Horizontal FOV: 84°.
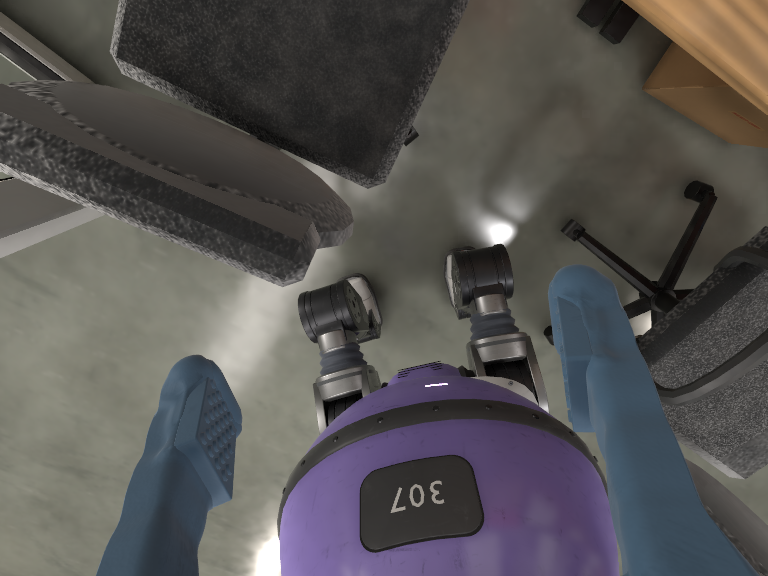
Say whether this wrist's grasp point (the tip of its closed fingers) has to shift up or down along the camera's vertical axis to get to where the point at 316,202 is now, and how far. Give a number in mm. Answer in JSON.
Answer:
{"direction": "up", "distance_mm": 121}

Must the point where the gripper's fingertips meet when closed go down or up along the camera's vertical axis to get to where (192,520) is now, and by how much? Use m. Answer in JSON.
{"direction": "down", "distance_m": 0.032}

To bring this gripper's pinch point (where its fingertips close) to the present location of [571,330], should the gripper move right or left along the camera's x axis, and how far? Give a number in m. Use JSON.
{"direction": "right", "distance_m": 0.043}

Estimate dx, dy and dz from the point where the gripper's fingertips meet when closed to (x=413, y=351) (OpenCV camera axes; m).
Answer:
(0.097, 0.189, 1.266)

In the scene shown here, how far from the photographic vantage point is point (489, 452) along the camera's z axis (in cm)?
43.9

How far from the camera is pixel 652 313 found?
3.998 ft

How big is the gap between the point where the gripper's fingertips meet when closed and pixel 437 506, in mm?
320

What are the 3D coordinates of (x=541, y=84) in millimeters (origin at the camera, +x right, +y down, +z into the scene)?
(398, -515, 1080)

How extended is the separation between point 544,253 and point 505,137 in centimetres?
35.9

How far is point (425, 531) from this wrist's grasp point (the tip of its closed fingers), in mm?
314

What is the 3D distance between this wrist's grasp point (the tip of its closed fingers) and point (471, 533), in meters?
0.316

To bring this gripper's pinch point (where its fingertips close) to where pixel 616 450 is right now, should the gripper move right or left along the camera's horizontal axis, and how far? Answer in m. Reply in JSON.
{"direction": "right", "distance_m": 0.038}

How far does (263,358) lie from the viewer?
4.633 ft

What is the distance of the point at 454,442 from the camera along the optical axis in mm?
450

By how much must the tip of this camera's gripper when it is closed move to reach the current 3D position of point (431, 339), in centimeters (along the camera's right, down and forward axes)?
(15.4, 14.7, 124.8)

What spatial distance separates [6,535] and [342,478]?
2159mm

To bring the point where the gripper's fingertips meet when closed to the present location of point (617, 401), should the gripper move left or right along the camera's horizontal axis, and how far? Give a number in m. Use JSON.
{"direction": "right", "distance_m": 0.043}

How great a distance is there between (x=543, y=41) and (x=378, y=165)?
66.7cm

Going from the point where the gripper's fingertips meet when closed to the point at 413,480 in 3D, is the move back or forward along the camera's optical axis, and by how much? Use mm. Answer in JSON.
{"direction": "forward", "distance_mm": 285}

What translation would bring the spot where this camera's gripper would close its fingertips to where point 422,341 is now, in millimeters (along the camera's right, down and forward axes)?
(125, 154, 1251)
